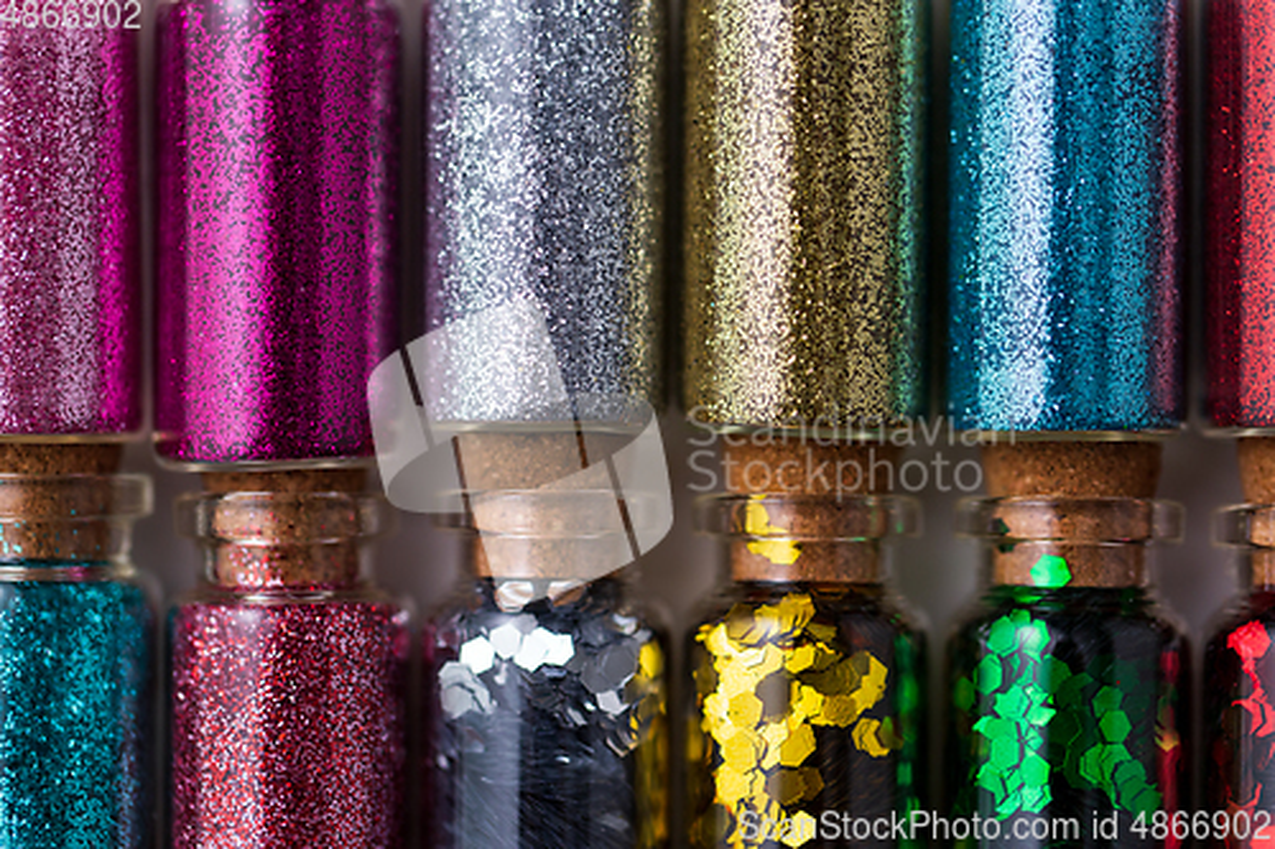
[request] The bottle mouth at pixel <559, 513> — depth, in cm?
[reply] 10
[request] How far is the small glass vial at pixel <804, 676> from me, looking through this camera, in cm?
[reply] 10
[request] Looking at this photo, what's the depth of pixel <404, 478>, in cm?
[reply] 11
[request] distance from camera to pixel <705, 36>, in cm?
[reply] 10
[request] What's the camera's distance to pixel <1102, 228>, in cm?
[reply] 10
